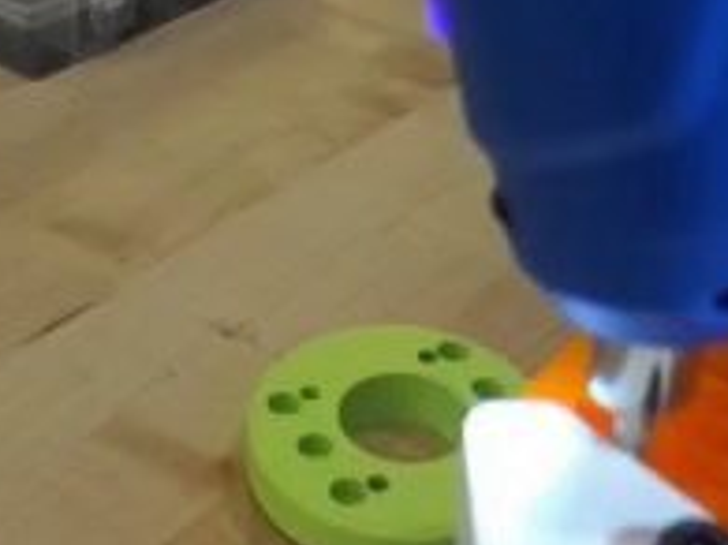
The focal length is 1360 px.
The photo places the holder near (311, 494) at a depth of 36.5 cm.
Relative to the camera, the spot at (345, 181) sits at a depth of 52.3 cm.
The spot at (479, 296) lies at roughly 47.1 cm from the camera.
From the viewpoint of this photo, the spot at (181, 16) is 62.1 cm away.
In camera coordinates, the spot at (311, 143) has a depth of 54.4 cm.
